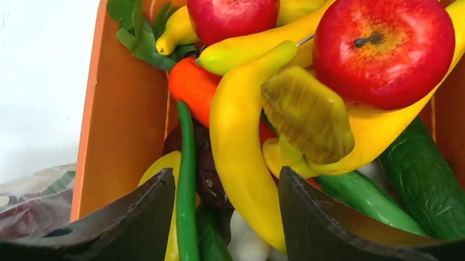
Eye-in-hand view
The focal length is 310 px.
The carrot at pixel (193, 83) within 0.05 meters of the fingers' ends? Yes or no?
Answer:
no
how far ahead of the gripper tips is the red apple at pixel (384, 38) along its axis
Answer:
around 0.061 meters
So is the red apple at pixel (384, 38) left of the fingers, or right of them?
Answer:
right
